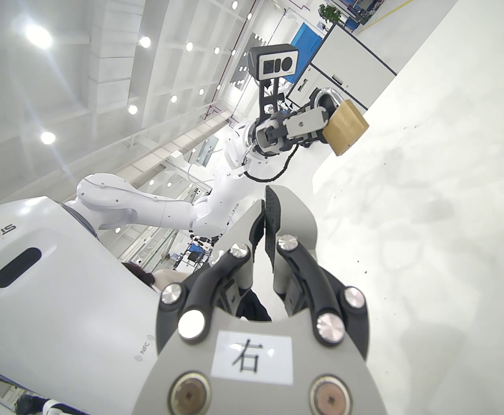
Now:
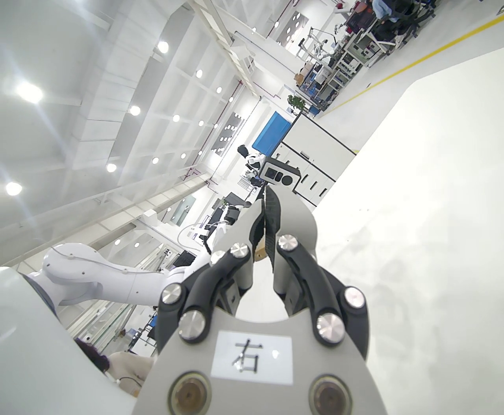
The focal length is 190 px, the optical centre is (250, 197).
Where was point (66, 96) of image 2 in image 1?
[74, 35]
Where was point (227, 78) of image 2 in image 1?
out of view
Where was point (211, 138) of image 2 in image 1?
[229, 68]
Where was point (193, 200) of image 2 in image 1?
[215, 140]
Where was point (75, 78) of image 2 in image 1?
[79, 12]
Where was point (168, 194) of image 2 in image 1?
[191, 134]
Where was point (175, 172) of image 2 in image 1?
[195, 111]
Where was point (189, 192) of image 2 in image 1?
[211, 132]
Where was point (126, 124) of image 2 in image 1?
[139, 59]
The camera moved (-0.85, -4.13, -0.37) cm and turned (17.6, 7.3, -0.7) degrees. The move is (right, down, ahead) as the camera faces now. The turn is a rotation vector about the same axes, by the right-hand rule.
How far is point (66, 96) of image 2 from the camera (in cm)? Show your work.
Match in image 1: (74, 35)
Lens distortion: too large to triangulate
Estimated depth ~ 250.8 cm
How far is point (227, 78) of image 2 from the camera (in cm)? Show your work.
Match in image 1: out of view, so can't triangulate
Estimated depth ~ 580.7 cm
